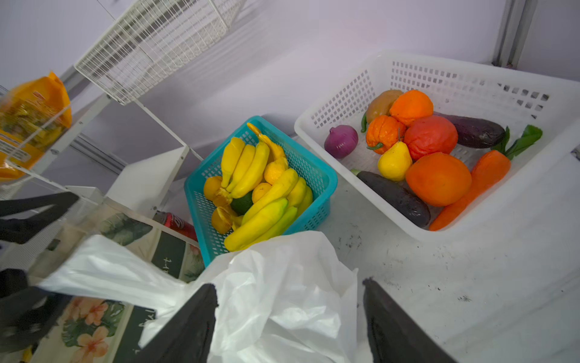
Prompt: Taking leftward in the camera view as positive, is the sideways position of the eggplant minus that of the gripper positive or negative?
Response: negative

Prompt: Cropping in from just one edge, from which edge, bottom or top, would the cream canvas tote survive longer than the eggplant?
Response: top

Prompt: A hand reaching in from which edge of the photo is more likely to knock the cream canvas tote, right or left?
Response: left

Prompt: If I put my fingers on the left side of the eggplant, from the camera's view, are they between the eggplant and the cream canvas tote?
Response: yes

